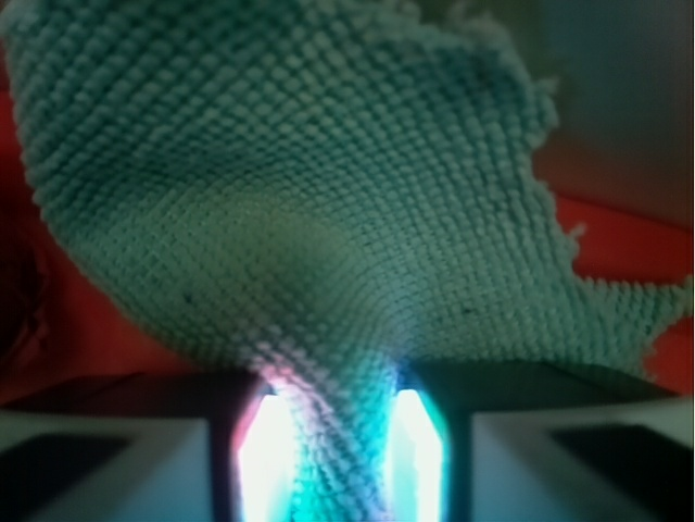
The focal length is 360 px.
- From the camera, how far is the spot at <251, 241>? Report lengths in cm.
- It's 6.0 centimeters away.
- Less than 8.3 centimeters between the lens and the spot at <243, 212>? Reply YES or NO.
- YES
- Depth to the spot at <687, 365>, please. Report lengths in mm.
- About 69 millimeters.
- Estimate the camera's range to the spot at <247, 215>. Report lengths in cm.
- 6.0 centimeters, roughly.
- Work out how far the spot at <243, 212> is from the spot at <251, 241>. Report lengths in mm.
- 5 millimeters
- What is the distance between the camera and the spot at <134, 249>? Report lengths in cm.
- Somewhere near 6.0 centimeters.
